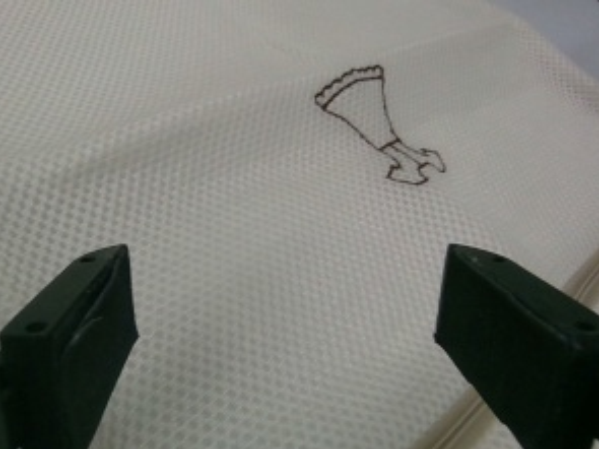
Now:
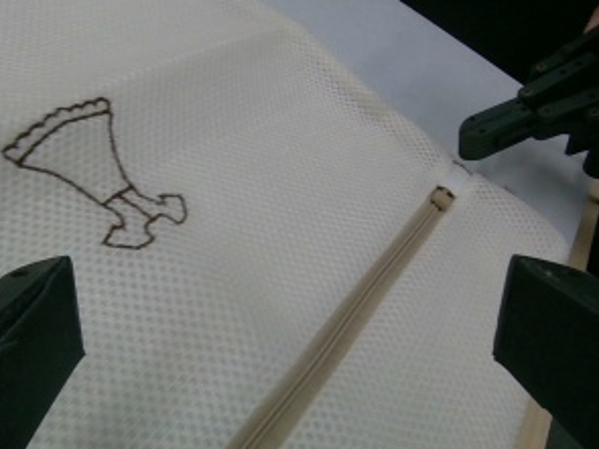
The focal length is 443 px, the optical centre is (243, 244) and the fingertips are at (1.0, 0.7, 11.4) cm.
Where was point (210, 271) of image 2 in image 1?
[472, 213]
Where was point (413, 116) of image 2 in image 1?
out of view
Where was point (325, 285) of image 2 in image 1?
[572, 241]
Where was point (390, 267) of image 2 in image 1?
out of view
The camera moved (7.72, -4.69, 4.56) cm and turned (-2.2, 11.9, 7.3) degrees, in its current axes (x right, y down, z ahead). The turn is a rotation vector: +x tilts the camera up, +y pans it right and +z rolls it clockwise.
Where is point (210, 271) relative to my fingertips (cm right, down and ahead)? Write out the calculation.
Match in image 1: (472, 213)
Lens distortion: small
Corrected for the turn = (472, 213) rotated by (2.2, -11.9, -7.3) degrees = (360, 178)
Shift in x = 360 − 210 = 150 px
Pixels from centre = 360 − 243 = 117 px
Depth = (focal length × move right − pixels from centre × move ahead) / shift = (443 × 7.72 − 117 × 4.56) / 150 = (3419.96 − 533.52) / 150 = 2886.44 / 150 = 19.2 cm
Right of the camera = (x − centre x) × depth / focal length = (210 − 243) × 19.2 / 443 = -1.4 cm
Down from the camera = (y − centre y) × depth / focal length = (271 − 244) × 19.2 / 443 = 1.2 cm
Offset = (right, down, depth) − fingertips = (-1.4, 1.2, 19.2) − (1.0, 0.7, 11.4) = (-2.4, 0.5, 7.8) cm
Would the fingertips close on that exact spot? no
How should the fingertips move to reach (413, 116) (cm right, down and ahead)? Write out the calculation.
Match in image 1: out of view, so can't triangulate
Estimated depth ≈ 31.9 cm
Right of the camera = (x − centre x) × depth / focal length = (413 − 243) × 31.9 / 443 = 12.2 cm
Down from the camera = (y − centre y) × depth / focal length = (116 − 244) × 31.9 / 443 = -9.2 cm
Offset = (right, down, depth) − fingertips = (12.2, -9.2, 31.9) − (1.0, 0.7, 11.4) = (11.2, -9.9, 20.5) cm
Would the fingertips close on that exact spot? no
